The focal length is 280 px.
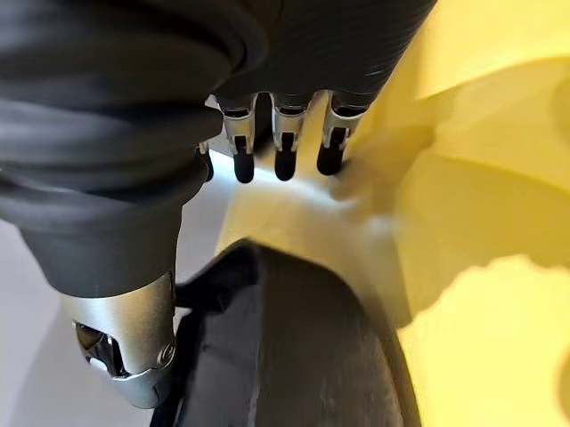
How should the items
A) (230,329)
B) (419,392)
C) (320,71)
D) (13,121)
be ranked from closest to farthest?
(13,121)
(320,71)
(419,392)
(230,329)

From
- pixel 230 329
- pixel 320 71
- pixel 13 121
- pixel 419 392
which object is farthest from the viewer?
pixel 230 329

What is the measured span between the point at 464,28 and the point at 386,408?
16.1 centimetres

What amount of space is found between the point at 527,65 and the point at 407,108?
0.158ft

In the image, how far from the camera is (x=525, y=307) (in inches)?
3.57

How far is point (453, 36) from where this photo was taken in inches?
5.11

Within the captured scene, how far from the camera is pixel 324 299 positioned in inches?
4.19

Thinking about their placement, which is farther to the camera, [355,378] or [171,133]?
[355,378]

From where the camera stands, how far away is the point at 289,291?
0.100 m

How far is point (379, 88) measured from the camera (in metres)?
0.088

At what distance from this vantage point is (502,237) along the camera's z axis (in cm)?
10.2

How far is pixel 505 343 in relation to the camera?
0.091m

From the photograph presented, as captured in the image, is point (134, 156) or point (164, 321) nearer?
point (134, 156)

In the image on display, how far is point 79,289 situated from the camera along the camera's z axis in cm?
6.7

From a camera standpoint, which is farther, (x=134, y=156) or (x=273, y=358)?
(x=273, y=358)

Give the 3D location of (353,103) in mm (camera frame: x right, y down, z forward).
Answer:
(31, -47, 107)

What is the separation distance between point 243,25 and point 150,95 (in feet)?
0.069

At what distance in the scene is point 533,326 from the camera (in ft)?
0.287

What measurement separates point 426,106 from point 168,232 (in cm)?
13.8

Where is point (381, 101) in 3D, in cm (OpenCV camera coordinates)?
(6.1, -6.9, 15.6)

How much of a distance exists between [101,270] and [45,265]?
0.011m

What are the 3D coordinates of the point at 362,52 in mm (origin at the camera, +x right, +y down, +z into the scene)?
(22, -43, 69)

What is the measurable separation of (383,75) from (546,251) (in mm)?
79
